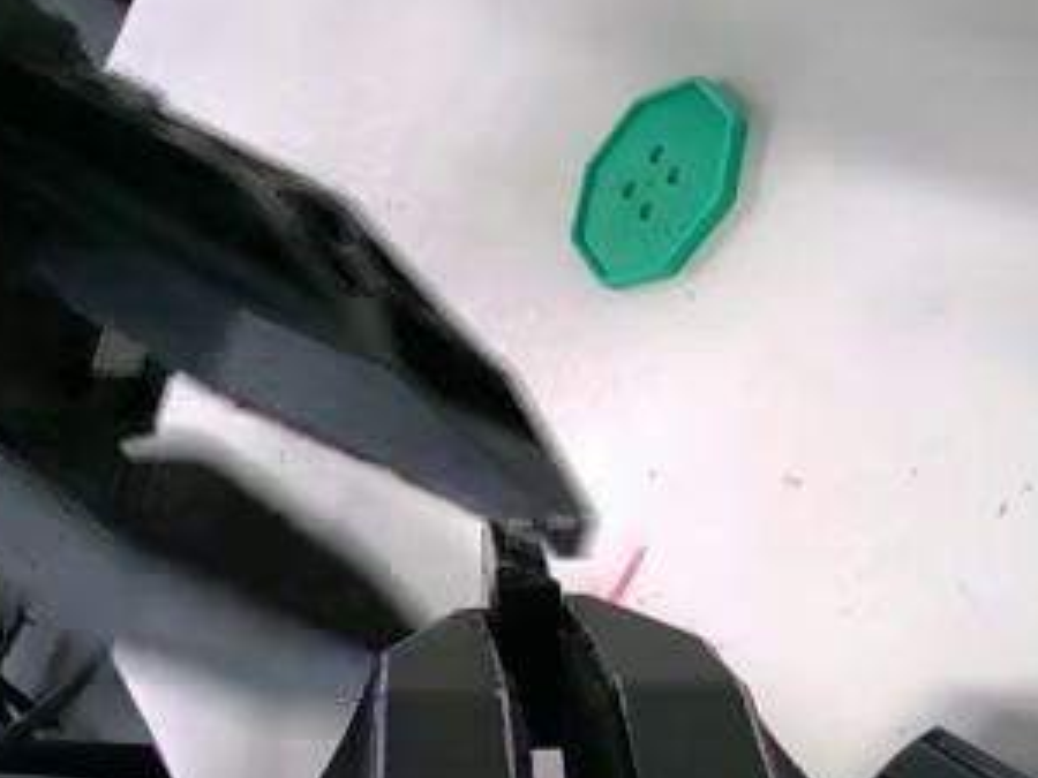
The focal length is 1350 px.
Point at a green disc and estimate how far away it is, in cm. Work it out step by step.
Pixel: (655, 195)
Opposite edges: (594, 271), (727, 94)
Span in the image = sqrt((727 - 594)^2 + (271 - 94)^2) = 221 px
Real span ≈ 4.6 cm
Distance = focal length * real span / span in the image = 1350 * 4.6 / 221 = 28.1 cm
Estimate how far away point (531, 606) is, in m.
0.097
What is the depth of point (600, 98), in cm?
31.5
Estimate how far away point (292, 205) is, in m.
0.123
